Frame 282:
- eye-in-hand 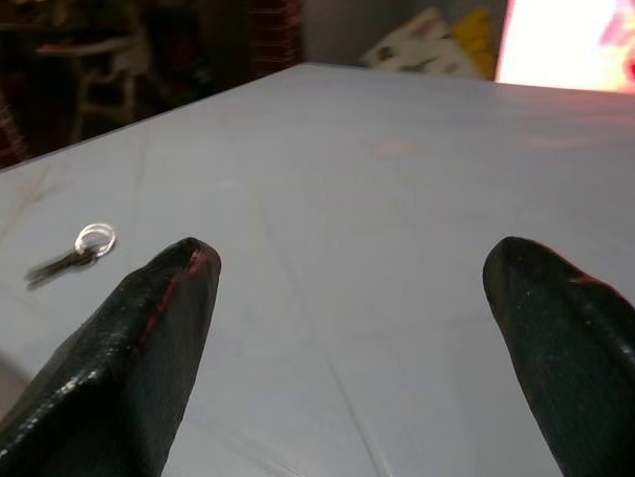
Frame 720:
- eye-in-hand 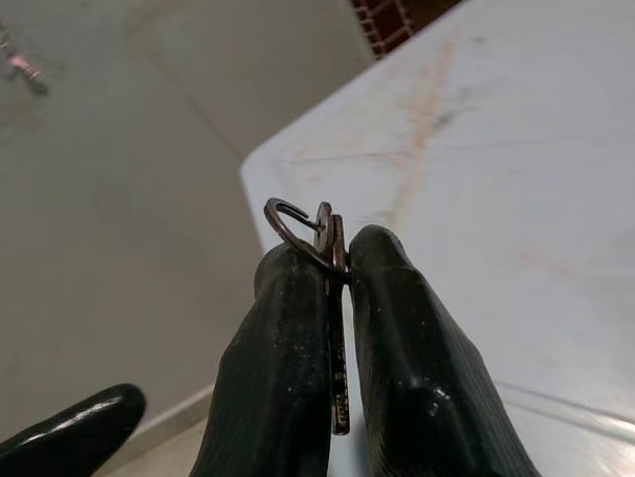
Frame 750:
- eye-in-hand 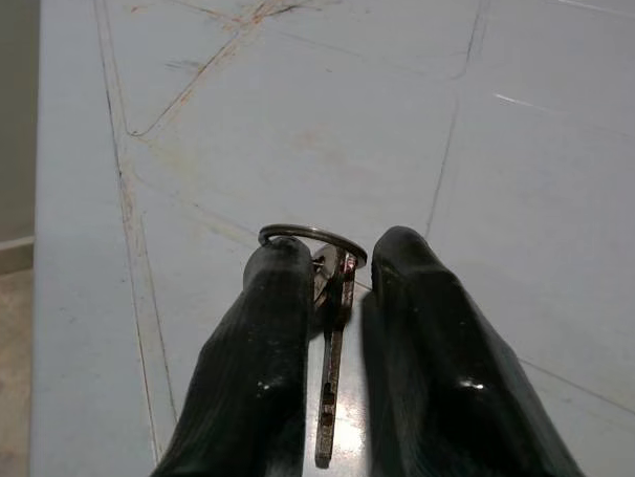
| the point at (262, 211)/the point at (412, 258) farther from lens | The point at (262, 211) |
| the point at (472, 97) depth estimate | 17.0 cm |
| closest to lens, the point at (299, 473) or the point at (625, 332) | The point at (299, 473) |
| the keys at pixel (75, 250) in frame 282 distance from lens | 31.9 cm |
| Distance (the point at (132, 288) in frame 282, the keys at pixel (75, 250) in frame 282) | 29.2 cm |
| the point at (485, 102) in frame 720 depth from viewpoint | 23.1 cm |
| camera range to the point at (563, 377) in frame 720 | 12.2 cm |
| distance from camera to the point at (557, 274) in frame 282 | 7.8 cm |
